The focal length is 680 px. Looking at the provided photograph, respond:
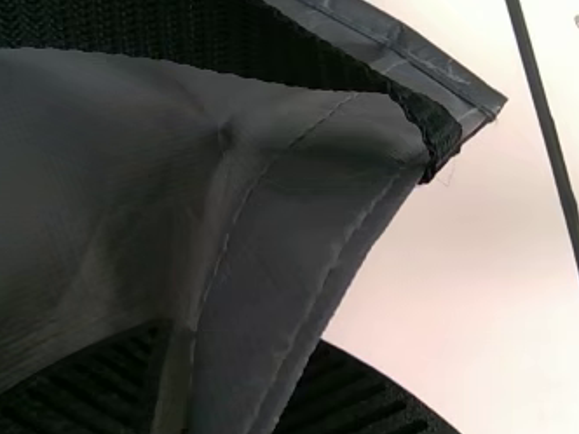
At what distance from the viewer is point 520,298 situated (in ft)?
1.57

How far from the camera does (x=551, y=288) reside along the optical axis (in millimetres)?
499

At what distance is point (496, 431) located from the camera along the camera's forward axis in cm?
42.9

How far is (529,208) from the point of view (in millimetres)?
513

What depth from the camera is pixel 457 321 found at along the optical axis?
440mm

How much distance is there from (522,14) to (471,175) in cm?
17.5

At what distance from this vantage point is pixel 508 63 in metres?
0.55

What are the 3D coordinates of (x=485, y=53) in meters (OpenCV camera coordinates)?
(0.150, -0.124, 0.539)

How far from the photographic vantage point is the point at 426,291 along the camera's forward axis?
1.421ft

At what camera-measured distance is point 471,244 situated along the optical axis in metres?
0.47

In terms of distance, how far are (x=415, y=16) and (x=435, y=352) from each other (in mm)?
244

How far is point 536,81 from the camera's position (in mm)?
565

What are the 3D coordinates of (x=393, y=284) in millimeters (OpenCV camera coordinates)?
(64, 42, 420)

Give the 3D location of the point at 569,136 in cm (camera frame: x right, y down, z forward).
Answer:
(22.6, -6.4, 56.6)
